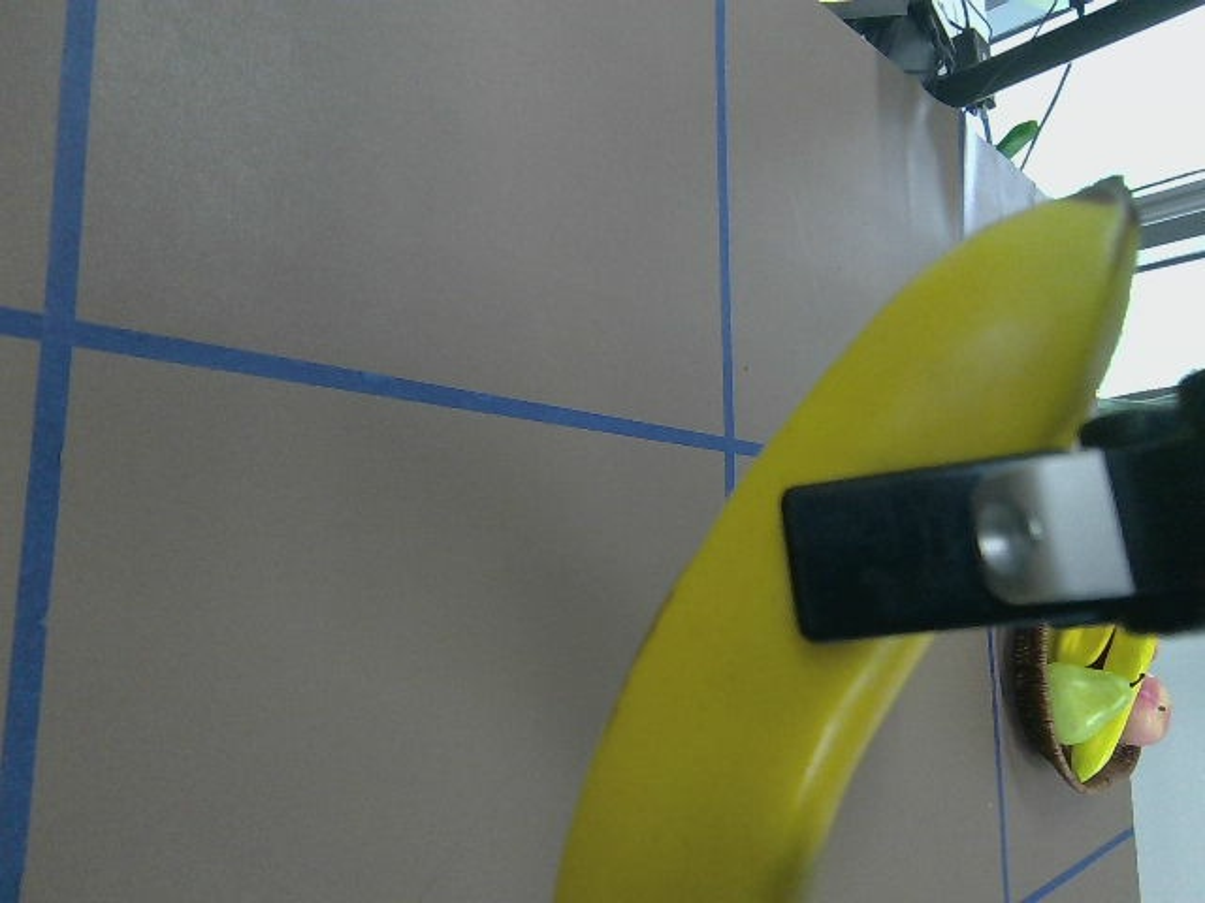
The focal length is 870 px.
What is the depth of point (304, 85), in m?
0.40
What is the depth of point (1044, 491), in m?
0.10
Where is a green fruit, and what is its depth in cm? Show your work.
Location: (1089, 697)
Edge pixels: (1090, 668), (1090, 738)
Size in the image = 738 - 668 = 70 px
Actual size ≈ 6.9 cm
Depth = focal length × actual size / size in the image = 870 × 6.9 / 70 = 85.8 cm
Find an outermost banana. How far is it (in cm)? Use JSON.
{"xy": [742, 725], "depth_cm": 11.5}
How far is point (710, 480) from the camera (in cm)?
57.1
